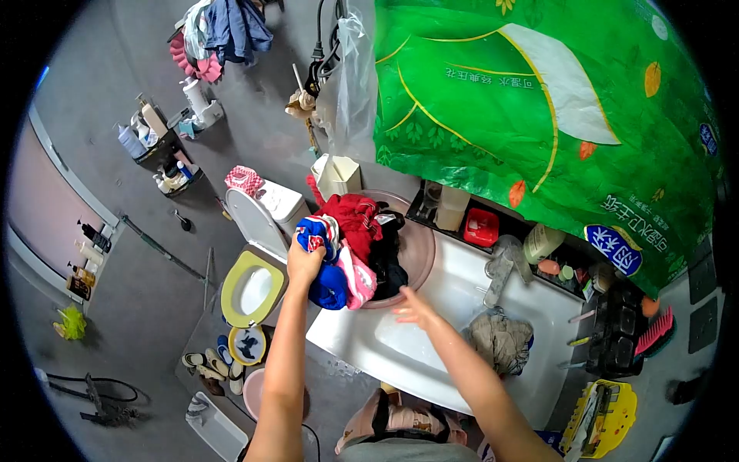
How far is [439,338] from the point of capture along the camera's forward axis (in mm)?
430

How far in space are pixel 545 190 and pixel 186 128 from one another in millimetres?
1171

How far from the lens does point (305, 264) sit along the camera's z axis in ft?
1.421

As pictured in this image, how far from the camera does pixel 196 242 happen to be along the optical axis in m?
1.252

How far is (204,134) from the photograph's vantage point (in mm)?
971

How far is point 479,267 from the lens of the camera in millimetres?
682

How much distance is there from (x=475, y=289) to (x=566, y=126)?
598mm

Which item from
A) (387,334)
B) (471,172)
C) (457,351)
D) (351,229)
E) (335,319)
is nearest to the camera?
(471,172)

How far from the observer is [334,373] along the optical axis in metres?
1.208

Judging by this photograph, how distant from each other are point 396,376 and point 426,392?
92mm

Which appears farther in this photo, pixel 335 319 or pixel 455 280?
pixel 455 280

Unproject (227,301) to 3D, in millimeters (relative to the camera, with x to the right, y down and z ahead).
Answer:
(-775, 376, 1092)

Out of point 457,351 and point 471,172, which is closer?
point 471,172

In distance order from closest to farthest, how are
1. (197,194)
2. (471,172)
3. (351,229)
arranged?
(471,172) → (351,229) → (197,194)

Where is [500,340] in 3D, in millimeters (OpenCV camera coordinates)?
(373, 304, 549)

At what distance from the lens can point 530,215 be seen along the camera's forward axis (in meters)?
0.323

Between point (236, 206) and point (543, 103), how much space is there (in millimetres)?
1174

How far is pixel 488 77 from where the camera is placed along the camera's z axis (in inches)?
8.04

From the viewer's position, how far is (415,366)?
57.6 cm

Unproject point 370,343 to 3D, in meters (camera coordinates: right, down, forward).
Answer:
(0.003, 0.314, 0.623)

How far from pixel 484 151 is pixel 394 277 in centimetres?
40.5

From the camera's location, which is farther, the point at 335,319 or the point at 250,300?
the point at 250,300

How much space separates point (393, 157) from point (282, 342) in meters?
0.370
